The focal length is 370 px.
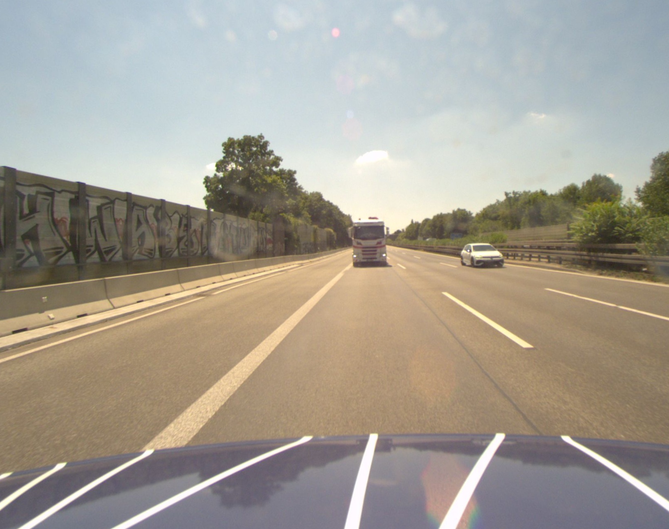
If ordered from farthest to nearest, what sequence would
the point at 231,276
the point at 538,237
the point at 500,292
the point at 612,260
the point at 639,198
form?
the point at 538,237
the point at 639,198
the point at 231,276
the point at 612,260
the point at 500,292

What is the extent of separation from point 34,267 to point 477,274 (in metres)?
17.4

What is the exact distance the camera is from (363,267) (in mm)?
26300

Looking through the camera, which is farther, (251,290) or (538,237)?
(538,237)

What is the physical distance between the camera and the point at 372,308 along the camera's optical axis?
9.98 m

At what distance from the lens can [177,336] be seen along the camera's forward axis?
771cm

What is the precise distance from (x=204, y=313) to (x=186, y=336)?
7.72 feet

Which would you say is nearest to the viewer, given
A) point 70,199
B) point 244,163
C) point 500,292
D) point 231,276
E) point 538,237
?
point 70,199

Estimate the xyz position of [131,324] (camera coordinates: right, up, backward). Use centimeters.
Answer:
(-462, -135, -927)

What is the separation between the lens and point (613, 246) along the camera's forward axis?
48.8ft

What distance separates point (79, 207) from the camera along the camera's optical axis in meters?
10.8

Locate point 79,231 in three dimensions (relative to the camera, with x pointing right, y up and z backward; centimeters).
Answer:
(-678, 92, -1086)

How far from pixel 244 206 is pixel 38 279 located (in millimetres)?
28342

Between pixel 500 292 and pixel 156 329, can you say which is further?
pixel 500 292

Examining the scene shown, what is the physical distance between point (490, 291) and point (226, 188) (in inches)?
1215

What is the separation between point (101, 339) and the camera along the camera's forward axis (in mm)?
7773

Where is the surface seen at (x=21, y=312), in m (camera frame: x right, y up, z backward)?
(-5.84, -0.88, -7.81)

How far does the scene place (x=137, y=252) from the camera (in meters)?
13.4

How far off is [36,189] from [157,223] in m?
4.90

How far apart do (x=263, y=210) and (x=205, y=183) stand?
23.3ft

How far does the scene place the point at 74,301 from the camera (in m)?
9.03

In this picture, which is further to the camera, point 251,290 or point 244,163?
point 244,163

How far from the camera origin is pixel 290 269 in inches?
1080
